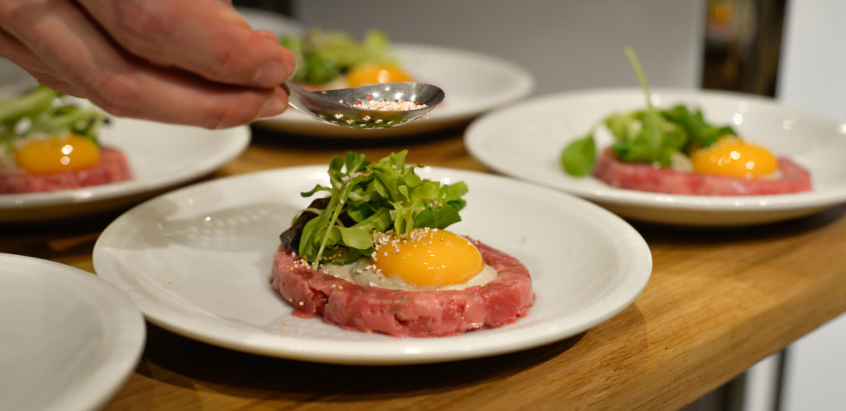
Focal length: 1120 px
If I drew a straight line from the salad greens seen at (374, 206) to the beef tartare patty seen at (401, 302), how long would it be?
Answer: 7cm
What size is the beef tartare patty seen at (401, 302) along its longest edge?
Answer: 12cm
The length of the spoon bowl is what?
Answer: 7cm
